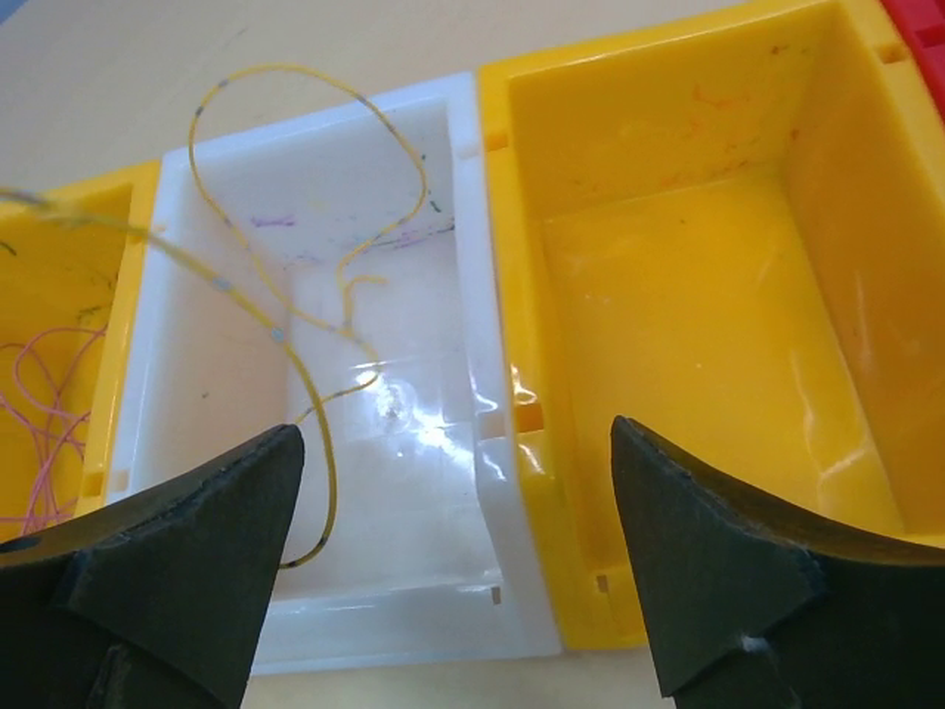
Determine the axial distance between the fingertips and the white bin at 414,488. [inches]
About 1.0 inches.
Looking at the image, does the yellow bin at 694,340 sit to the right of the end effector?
Yes.
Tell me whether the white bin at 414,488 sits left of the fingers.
Yes.
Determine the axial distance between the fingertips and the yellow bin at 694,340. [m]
About 0.067 metres.
